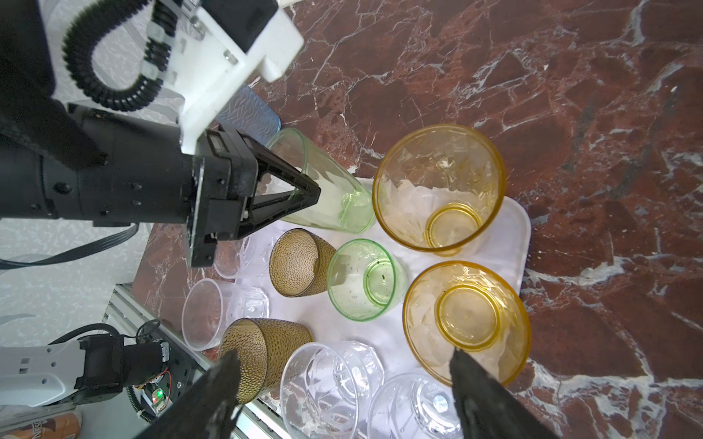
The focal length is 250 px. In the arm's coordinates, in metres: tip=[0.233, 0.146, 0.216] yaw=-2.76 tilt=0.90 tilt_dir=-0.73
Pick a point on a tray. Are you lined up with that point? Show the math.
Tray: pixel (501, 255)
Going straight down, the gripper lands at: (420, 334)
Gap right in the picture ≈ 0.069 m
Gap up in the picture ≈ 0.068 m
Picture right, in the arm's axes = (cos(yaw), sin(yaw)) = (cos(-2.76), sin(-2.76)) = (-0.928, -0.372)
Picture up, in the arm's axes = (-sin(yaw), cos(yaw)) = (0.372, -0.928)
Move = gap right × picture right + gap up × picture up = 0.069 × (-0.928, -0.372) + 0.068 × (0.372, -0.928) = (-0.039, -0.089) m
Target = tip + move = (0.233, 0.146) + (-0.039, -0.089) = (0.194, 0.057) m
Distance to move = √((-0.039)² + (-0.089)²) = 0.097 m
Lined up (within 0.02 m)? 0.097 ≥ 0.02, so no
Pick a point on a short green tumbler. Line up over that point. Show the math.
Short green tumbler: pixel (367, 278)
Going straight down, the gripper lands at: (420, 334)
Gap right in the picture ≈ -0.078 m
Gap up in the picture ≈ 0.052 m
Picture right, in the arm's axes = (cos(yaw), sin(yaw)) = (cos(-2.76), sin(-2.76)) = (-0.928, -0.372)
Picture up, in the arm's axes = (-sin(yaw), cos(yaw)) = (0.372, -0.928)
Move = gap right × picture right + gap up × picture up = -0.078 × (-0.928, -0.372) + 0.052 × (0.372, -0.928) = (0.092, -0.019) m
Target = tip + move = (0.233, 0.146) + (0.092, -0.019) = (0.325, 0.127) m
Distance to move = √(0.092² + (-0.019)²) = 0.094 m
Lined up before the move (within 0.02 m)? 0.094 ≥ 0.02, so no
